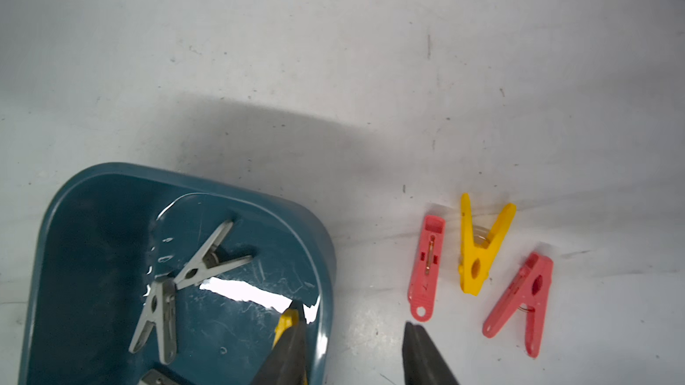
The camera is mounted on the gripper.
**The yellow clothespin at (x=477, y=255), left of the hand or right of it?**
Right

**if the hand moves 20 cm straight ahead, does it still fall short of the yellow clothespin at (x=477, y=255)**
No

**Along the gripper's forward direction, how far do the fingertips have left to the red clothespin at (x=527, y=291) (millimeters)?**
Approx. 61 mm

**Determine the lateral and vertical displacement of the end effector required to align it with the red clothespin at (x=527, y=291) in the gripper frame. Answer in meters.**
Right by 0.097 m, down by 0.044 m

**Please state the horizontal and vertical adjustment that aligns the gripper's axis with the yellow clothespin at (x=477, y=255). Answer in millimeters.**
Right by 70 mm, down by 29 mm

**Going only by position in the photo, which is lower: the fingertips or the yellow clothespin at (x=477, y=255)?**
The fingertips

